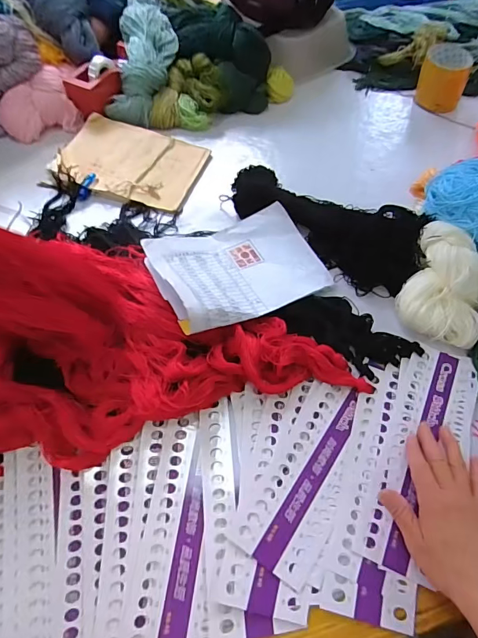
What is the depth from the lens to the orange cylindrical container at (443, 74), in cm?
74.6
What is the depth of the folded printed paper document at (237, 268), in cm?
50.4
